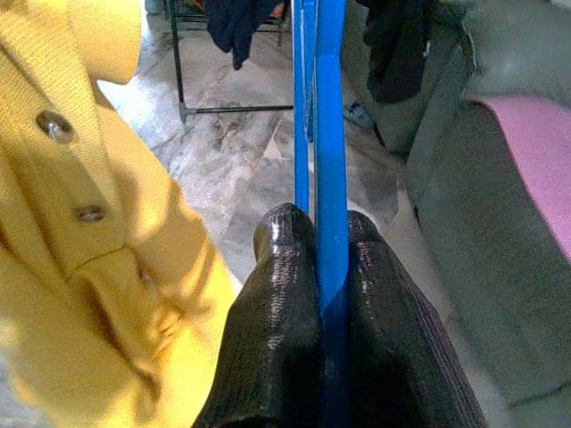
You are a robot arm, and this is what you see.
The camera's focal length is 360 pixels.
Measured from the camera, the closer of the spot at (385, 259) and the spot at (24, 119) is the spot at (385, 259).
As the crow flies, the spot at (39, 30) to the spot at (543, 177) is 75.2 cm.
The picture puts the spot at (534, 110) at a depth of 75.4 cm.
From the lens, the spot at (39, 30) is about 10.6 cm away.
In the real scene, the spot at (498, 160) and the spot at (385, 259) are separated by 74.4 cm, point to point.
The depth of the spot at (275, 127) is 126.1 cm.
